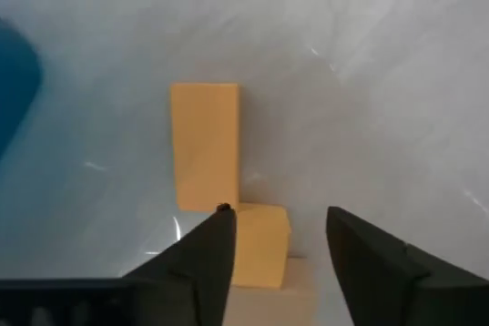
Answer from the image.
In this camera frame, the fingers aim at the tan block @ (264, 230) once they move down.
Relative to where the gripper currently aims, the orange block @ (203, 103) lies 3 cm to the left and 4 cm up.
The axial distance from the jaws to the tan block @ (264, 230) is 3 cm.
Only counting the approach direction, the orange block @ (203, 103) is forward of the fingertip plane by 4 cm.
